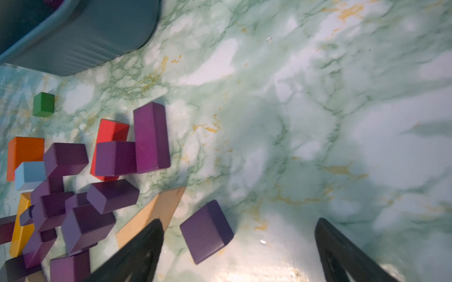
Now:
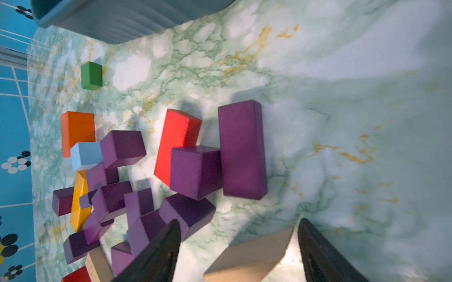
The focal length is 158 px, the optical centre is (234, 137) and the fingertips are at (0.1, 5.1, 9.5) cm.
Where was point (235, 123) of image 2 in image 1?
[143, 119]
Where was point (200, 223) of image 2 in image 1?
[121, 200]
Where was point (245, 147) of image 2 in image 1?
[149, 134]
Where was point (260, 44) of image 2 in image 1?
[162, 67]
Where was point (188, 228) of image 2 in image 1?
[106, 200]
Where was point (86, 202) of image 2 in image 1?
[26, 217]
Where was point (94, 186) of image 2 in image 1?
[36, 200]
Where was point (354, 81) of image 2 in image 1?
[208, 84]
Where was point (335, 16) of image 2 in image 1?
[197, 48]
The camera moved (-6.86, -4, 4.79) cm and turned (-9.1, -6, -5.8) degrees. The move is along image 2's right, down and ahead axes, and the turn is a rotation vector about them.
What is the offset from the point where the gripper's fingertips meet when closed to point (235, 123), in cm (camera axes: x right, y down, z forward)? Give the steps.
Match in image 1: (143, 119)
Lens distortion: small
Corrected for the turn = (143, 119) rotated by (9.1, 6, 5.8) degrees = (165, 86)
Shift in x = 165 - 235 = -70 px
Pixels from centre = 165 - 234 = -69 px
Depth = (focal length · move right - pixels from centre · move ahead) / shift = (158 · (-6.86) - (-69) · 4.79) / (-70) = (-1083.88 - (-330.51)) / (-70) = -753.37 / (-70) = 10.8 cm
Right of the camera = (x - centre x) · depth / focal length = (235 - 234) · 10.8 / 158 = 0.1 cm
Down from the camera = (y - centre y) · depth / focal length = (123 - 137) · 10.8 / 158 = -1.0 cm
Offset = (right, down, depth) - fingertips = (0.1, -1.0, 10.8) - (0.1, 5.1, 9.5) = (0.0, -6.1, 1.3) cm
Between the fingers? no
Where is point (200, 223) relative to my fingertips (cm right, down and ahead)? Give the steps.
Match in image 1: (121, 200)
Lens distortion: small
Corrected for the turn = (121, 200) rotated by (9.1, 6, 5.8) degrees = (144, 160)
Shift in y = 160 - 223 = -63 px
Pixels from centre = 160 - 137 = 23 px
Depth = (focal length · move down - pixels from centre · move ahead) / shift = (158 · (-4) - 23 · 4.79) / (-63) = (-632 - 110.17) / (-63) = -742.17 / (-63) = 11.8 cm
Right of the camera ≈ -2.6 cm
Down from the camera ≈ 6.0 cm
Offset = (right, down, depth) - fingertips = (-2.6, 6.0, 11.8) - (0.1, 5.1, 9.5) = (-2.7, 0.9, 2.3) cm
Between the fingers? no
